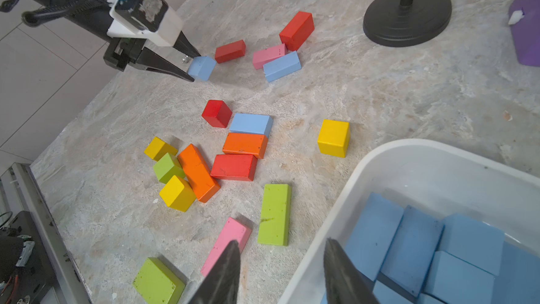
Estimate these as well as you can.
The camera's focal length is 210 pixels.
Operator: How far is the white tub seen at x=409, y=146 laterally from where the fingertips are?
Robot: Right: 105 mm.
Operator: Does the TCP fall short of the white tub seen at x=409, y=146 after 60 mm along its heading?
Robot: Yes.
